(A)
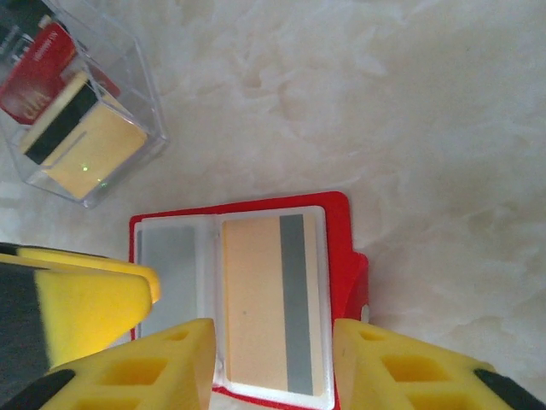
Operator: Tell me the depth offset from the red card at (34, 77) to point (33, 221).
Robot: Approx. 94 mm.
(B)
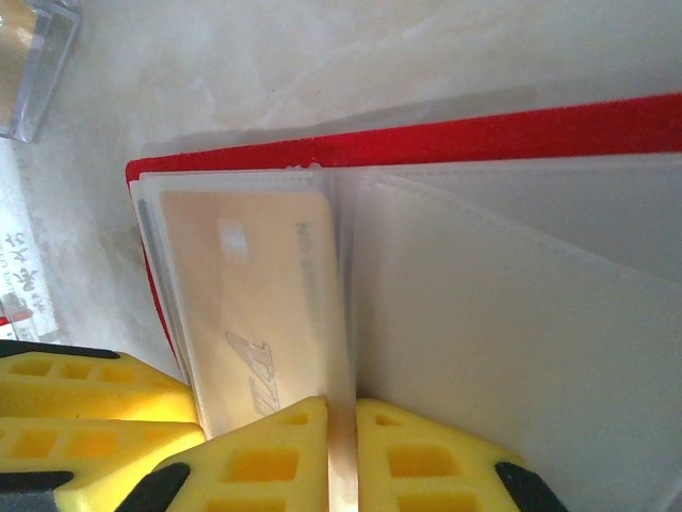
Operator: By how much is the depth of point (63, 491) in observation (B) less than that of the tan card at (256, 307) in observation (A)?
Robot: 87 mm.
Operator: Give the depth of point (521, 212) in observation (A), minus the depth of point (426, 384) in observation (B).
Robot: 49 mm.
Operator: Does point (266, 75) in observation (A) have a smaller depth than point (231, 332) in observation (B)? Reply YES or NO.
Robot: NO.
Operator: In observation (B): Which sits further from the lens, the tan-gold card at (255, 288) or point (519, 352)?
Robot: The tan-gold card at (255, 288).
